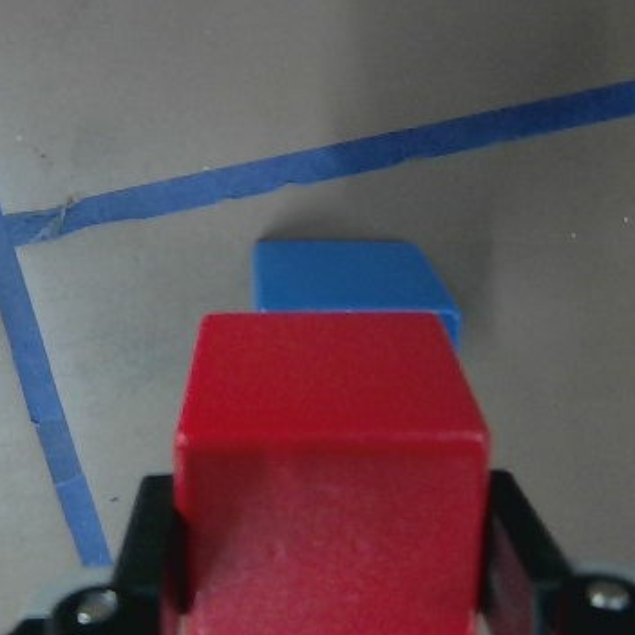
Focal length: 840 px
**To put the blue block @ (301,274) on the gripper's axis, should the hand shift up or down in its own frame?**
up

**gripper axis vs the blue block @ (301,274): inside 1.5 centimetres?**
no

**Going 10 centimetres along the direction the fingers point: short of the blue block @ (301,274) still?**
no

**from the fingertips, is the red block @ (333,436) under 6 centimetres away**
yes

